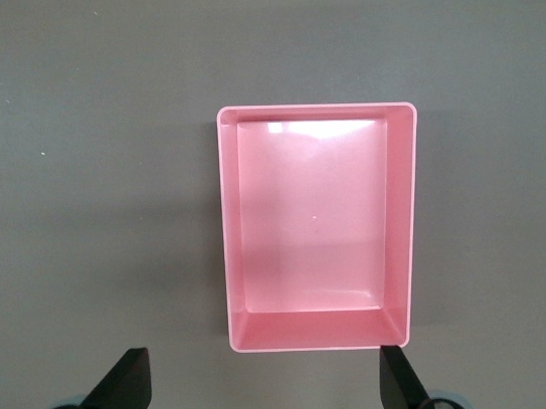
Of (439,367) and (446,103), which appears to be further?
(439,367)

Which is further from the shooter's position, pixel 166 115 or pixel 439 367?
pixel 439 367

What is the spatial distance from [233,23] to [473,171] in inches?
15.93

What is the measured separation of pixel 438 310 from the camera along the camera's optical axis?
59.9cm

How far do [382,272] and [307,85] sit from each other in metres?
0.302

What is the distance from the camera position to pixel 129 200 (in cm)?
59.1

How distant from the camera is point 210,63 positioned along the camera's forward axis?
55.4 cm

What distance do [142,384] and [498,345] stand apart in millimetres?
640

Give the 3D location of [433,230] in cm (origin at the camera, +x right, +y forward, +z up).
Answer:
(24.4, 57.9, -4.0)

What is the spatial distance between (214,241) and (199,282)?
2.80 inches

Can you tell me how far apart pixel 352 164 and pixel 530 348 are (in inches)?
16.59

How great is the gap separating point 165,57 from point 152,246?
10.90 inches

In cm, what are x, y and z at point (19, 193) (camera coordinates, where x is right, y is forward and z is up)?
(-37.9, 59.7, 1.6)

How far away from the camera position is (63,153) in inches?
22.99

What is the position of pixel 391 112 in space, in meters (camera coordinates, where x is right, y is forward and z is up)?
(0.157, 0.508, 0.122)

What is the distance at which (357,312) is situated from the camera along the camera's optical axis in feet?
1.963

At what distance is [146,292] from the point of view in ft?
2.013

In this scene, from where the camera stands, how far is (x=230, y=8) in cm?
54.1

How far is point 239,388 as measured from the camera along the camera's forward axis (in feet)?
2.083

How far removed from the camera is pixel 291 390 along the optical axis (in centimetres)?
63.1
